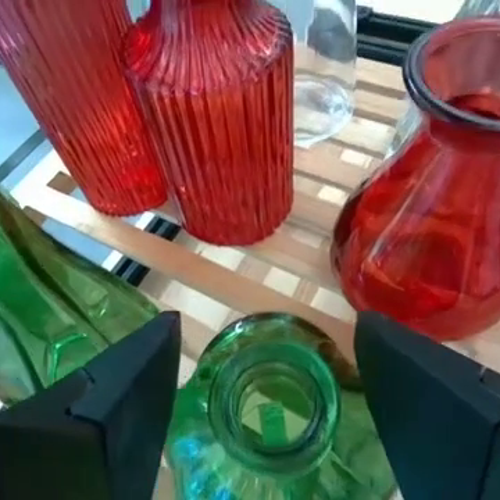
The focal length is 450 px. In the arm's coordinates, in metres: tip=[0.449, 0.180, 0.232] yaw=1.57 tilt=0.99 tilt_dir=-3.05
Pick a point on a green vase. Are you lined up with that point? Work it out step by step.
Green vase: at (272, 431)
Going straight down, the gripper lands at: (300, 489)
Offset right in the image ≈ -0.001 m
Offset up in the image ≈ -0.024 m, ignoring height (the point only appears above the landing spot because of the viewpoint)
Image right, in the arm's axes = (cos(yaw), sin(yaw)) = (cos(1.57), sin(1.57)) = (0.001, 1.000)
Image up, in the arm's axes = (-sin(yaw), cos(yaw)) = (-1.000, 0.001)
Move = offset right * image right + offset up * image up = -0.001 * (0.001, 1.000) + (-0.024) * (-1.000, 0.001) = (0.024, -0.001) m
New position = tip + move = (0.449, 0.180) + (0.024, -0.001) = (0.473, 0.179) m
Length of the move = sqrt(0.024^2 + (-0.001)^2) = 0.024 m
Lined up (within 0.02 m)? 0.024 >= 0.02, so no
